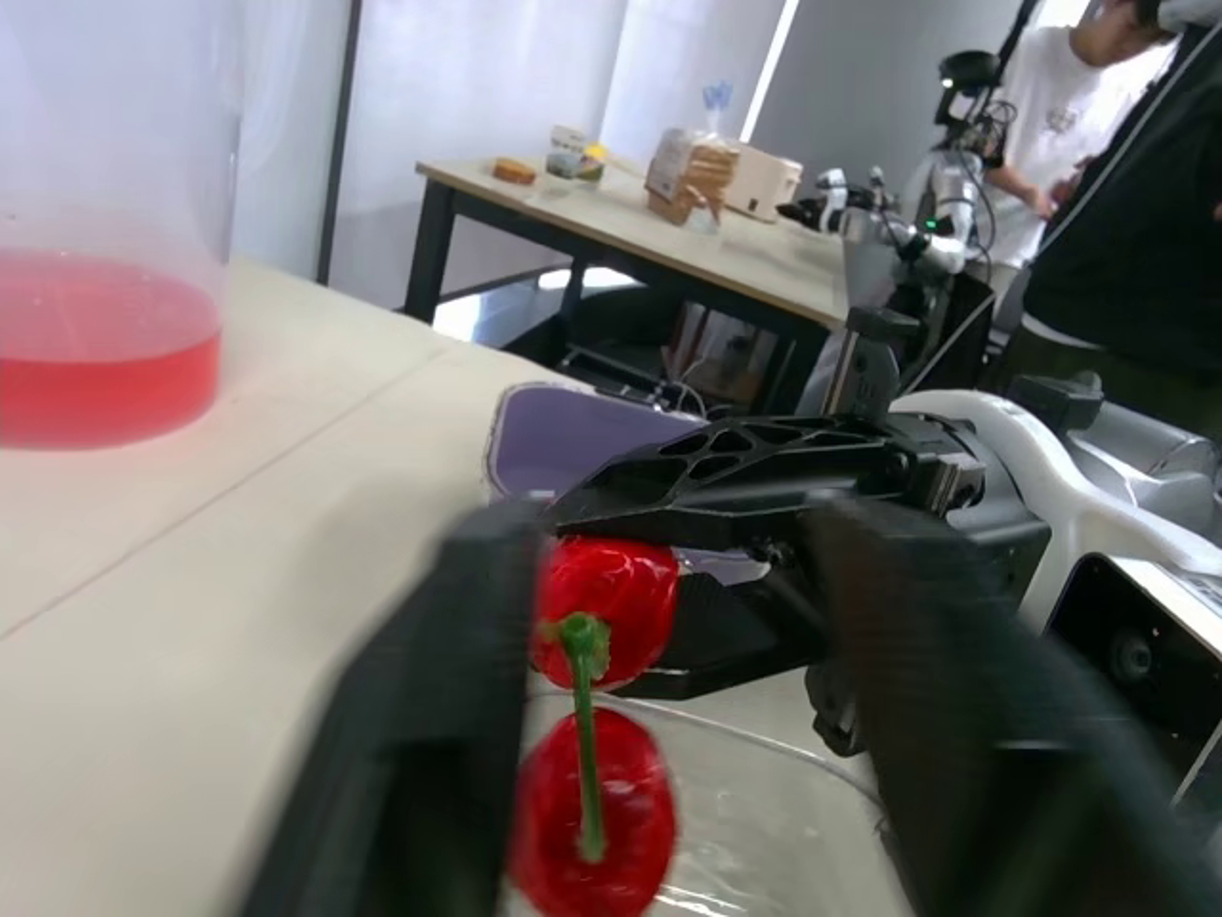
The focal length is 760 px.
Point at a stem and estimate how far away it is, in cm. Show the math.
Pixel: (583, 635)
Edge pixels: (583, 614), (583, 858)
Size in the image = 858 - 614 = 244 px
Real size ≈ 3.3 cm
Depth = focal length · real size / size in the image = 760 · 3.3 / 244 = 10.3 cm
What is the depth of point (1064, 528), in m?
0.133
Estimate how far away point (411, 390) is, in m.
0.553
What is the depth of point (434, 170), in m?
1.225
